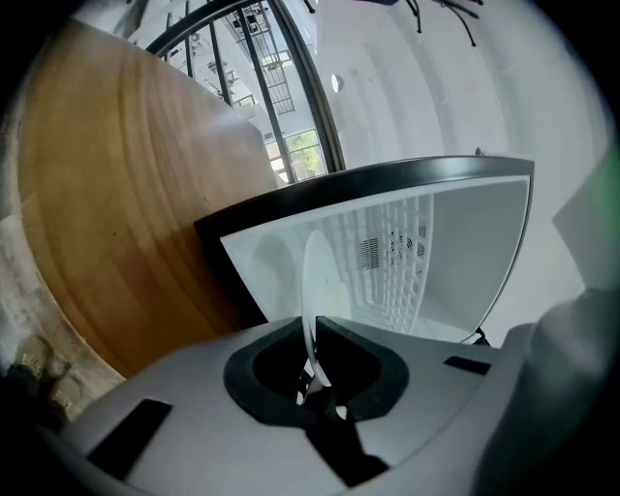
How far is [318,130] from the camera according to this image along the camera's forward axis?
476 mm
